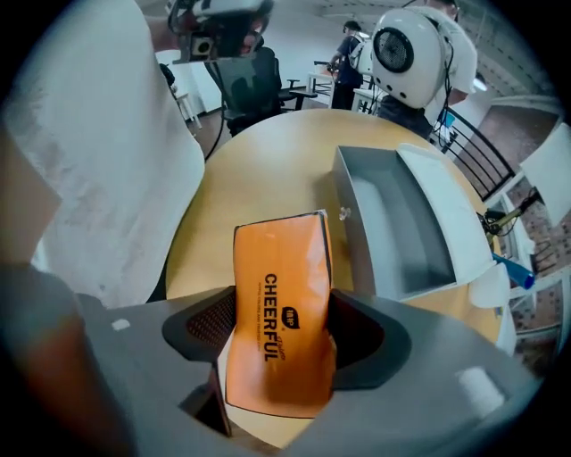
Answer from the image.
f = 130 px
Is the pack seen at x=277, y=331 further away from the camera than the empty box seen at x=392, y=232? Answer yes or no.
No.
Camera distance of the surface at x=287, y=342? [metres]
0.063 metres or so.
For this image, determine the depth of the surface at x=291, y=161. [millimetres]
286 millimetres, roughly.
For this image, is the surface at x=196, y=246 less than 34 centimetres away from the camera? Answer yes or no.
Yes.
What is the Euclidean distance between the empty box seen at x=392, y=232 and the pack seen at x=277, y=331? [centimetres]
About 24.7 centimetres.
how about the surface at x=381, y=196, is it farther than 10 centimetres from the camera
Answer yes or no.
Yes.
